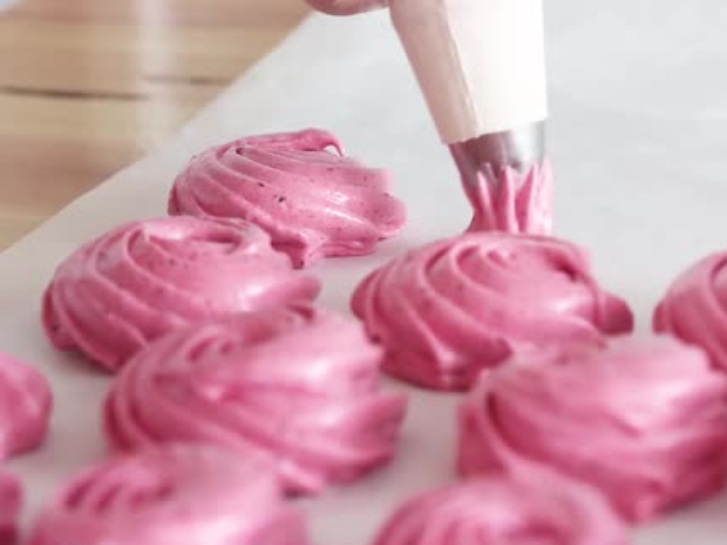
### Roughly how long would you say the pink meringue swirl at (265,396) is (millimeters)?
53

### Let me know the depth of the pink meringue swirl at (265,396). Report lengths in millimeters.
425

